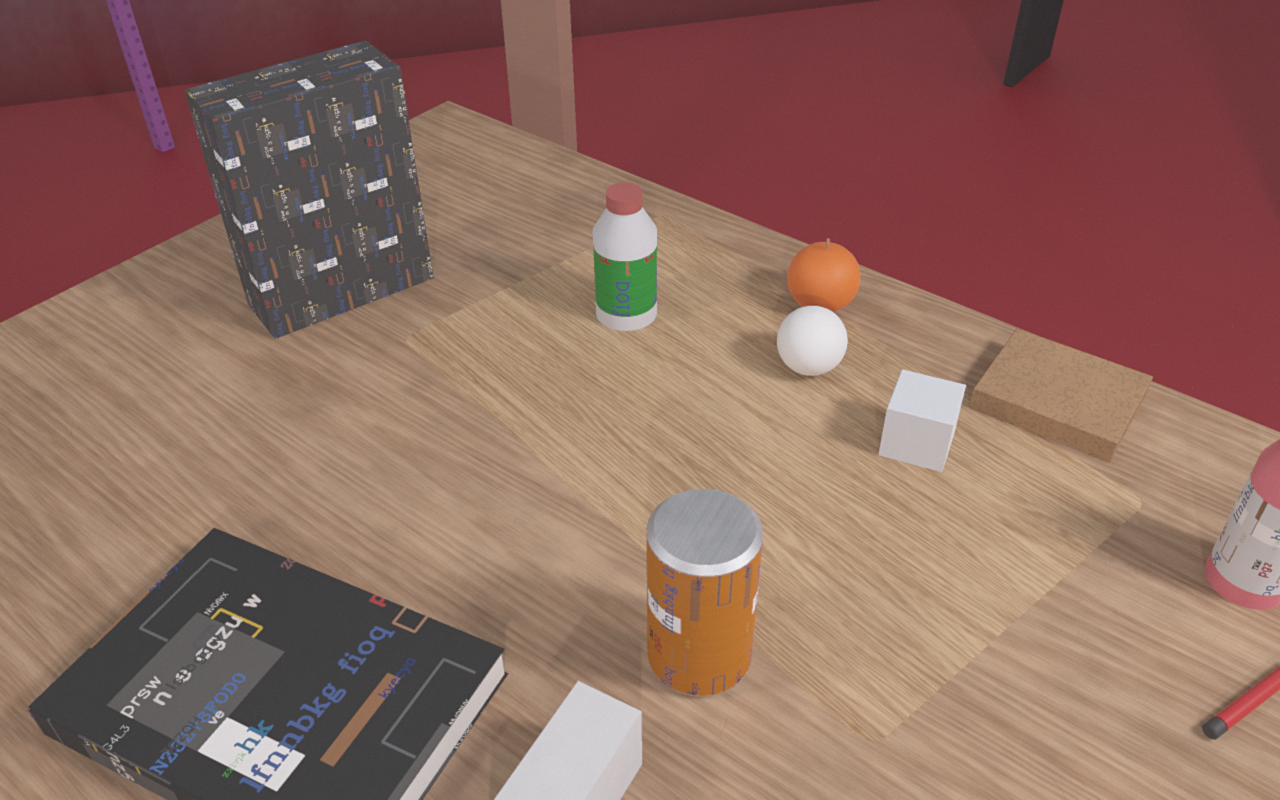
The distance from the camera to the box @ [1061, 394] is 0.864 metres.
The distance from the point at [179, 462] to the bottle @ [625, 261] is 0.382 metres.
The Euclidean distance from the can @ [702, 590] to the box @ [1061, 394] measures 0.400 metres.
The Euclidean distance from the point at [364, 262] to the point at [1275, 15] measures 3.890 metres.
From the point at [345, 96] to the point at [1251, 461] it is 0.750 metres.
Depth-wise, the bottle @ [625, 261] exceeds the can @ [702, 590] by 0.303 metres.
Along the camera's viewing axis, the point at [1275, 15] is 3.789 metres out.
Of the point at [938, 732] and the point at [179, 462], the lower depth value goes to the point at [938, 732].
